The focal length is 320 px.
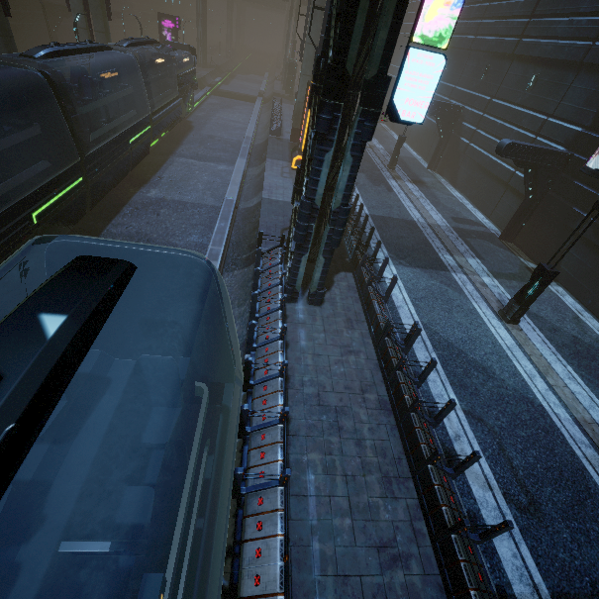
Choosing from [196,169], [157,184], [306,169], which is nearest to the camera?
[306,169]

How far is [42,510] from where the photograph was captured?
3037 millimetres

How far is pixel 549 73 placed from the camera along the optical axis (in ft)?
58.0

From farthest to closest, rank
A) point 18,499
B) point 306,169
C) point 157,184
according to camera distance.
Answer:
point 157,184 > point 306,169 > point 18,499

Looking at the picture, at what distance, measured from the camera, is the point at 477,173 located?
22.6 m

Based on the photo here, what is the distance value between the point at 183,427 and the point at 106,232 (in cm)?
1186

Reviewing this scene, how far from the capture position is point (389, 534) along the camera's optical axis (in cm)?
624

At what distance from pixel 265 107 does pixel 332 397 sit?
4184cm

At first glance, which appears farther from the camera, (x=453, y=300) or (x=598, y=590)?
(x=453, y=300)

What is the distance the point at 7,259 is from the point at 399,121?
11.1 meters

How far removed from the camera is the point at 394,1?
607 cm

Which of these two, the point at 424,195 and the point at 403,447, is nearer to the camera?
the point at 403,447

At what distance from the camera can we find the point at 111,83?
48.8ft

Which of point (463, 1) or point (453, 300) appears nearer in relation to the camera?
point (463, 1)

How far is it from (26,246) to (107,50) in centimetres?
1283

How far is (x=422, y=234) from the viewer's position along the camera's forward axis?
17.3 metres

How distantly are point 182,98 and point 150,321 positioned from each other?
2645cm

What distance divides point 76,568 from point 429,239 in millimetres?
17650

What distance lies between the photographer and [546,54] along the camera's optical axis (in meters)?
17.8

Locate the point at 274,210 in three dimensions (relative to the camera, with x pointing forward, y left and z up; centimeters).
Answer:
(1622, 129, 457)

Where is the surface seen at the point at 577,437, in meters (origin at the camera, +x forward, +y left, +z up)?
(8.90, -7.69, -3.81)

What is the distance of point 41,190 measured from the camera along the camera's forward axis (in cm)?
984

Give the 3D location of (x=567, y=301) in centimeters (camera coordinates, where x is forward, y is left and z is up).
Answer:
(1459, -1215, -9)
